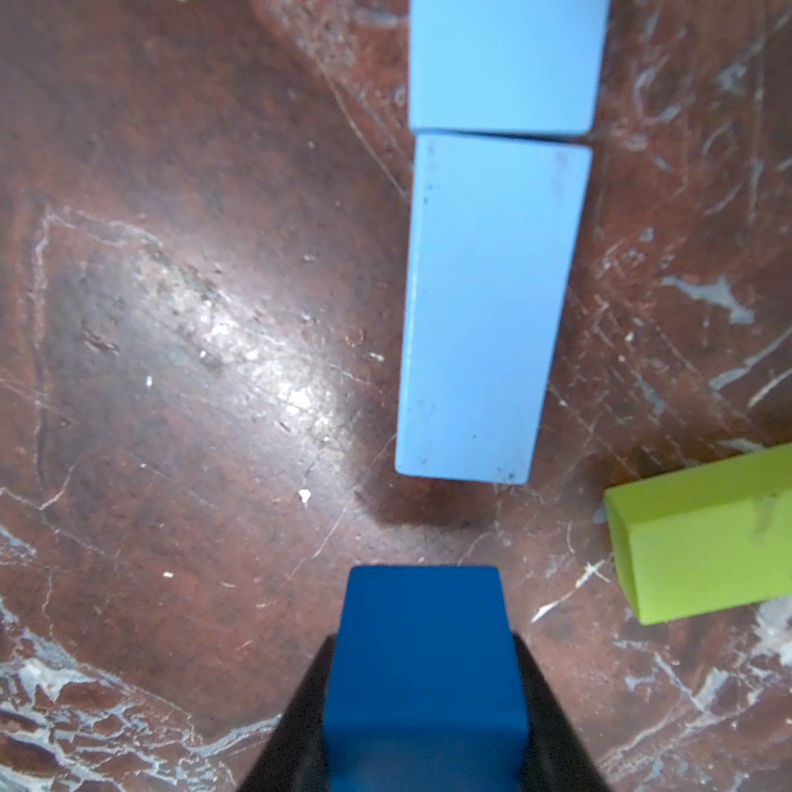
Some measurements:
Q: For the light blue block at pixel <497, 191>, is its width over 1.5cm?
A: Yes.
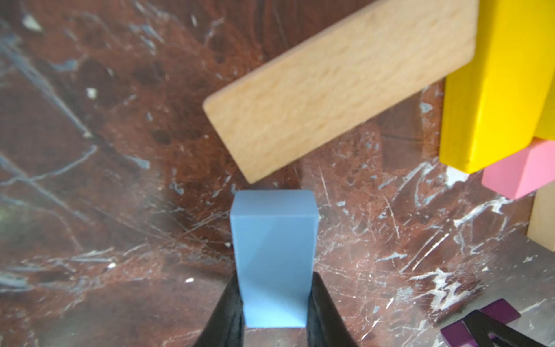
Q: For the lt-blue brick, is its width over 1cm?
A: Yes.
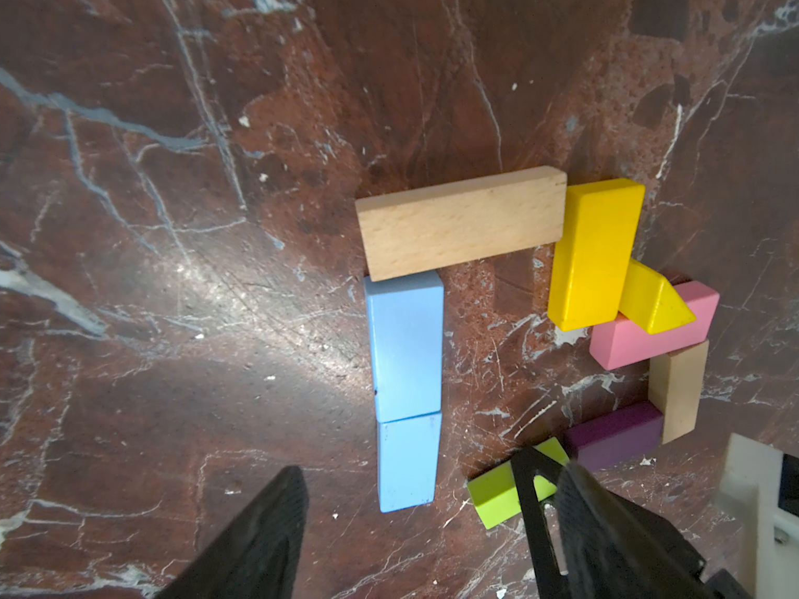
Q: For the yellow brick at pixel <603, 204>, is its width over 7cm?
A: No.
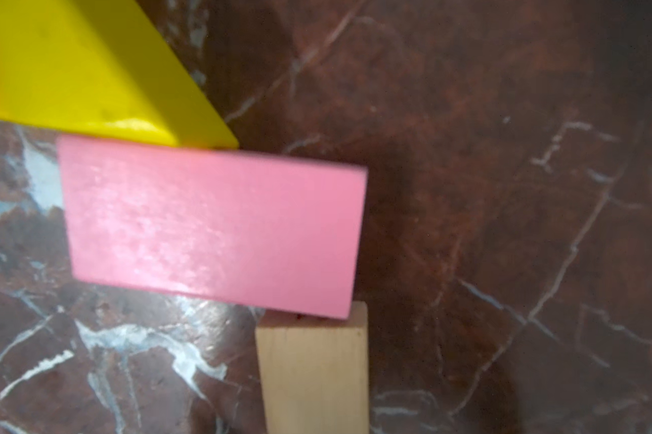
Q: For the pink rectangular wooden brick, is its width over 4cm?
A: No.
